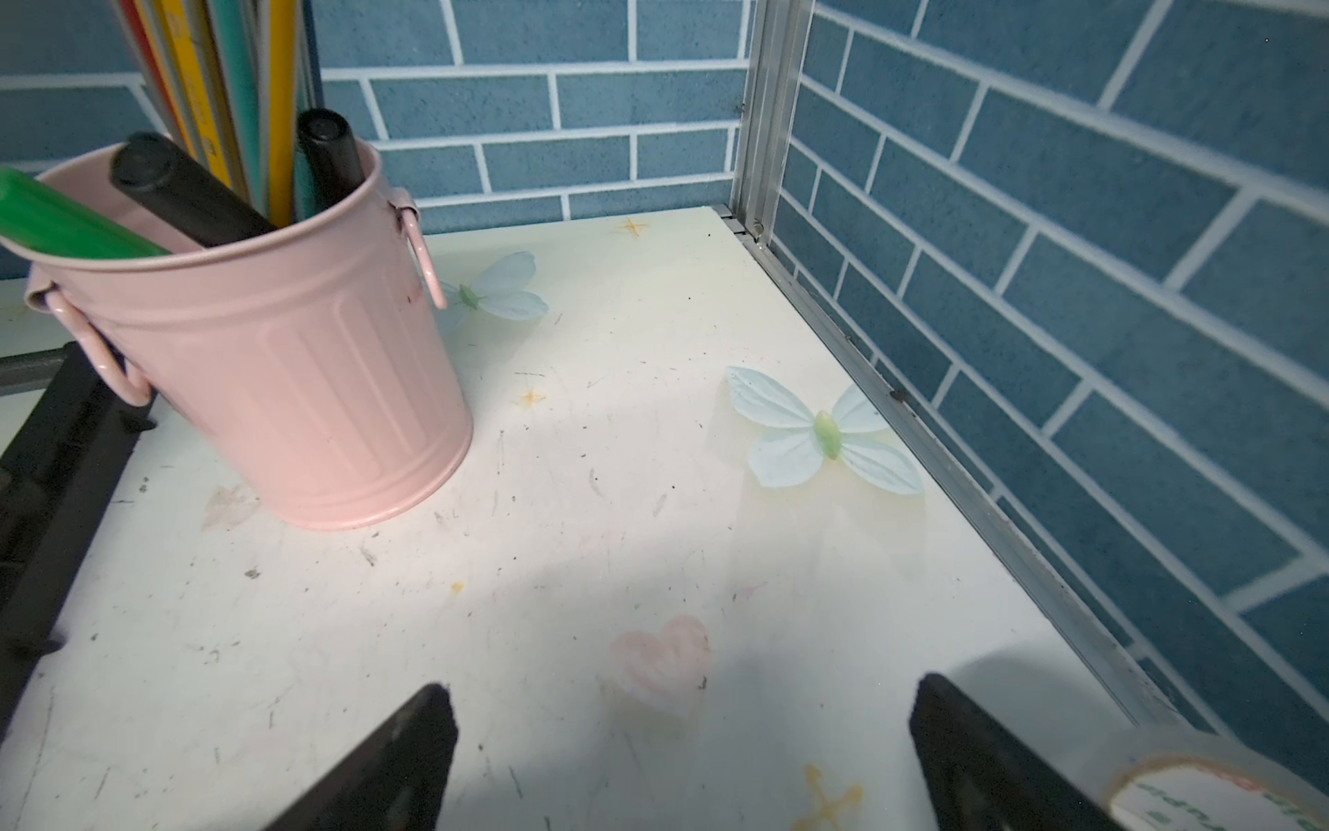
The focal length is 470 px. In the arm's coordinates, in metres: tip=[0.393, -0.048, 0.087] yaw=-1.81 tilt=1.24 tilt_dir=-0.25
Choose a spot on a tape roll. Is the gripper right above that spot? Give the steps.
Tape roll: at (1187, 784)
Where the gripper would land: (664, 778)
Offset right in the image: about 0.146 m
Offset up in the image: about -0.004 m
Image right, in the arm's axes = (cos(yaw), sin(yaw)) = (cos(-1.81), sin(-1.81)) = (-0.237, -0.972)
Image up, in the arm's axes = (-sin(yaw), cos(yaw)) = (0.972, -0.237)
Move = offset right * image right + offset up * image up = 0.146 * (-0.237, -0.972) + (-0.004) * (0.972, -0.237) = (-0.038, -0.141) m
New position = tip + move = (0.393, -0.048) + (-0.038, -0.141) = (0.355, -0.189) m
Length of the move = sqrt((-0.038)^2 + (-0.141)^2) = 0.146 m
Lined up (within 0.02 m)? 0.146 >= 0.02, so no
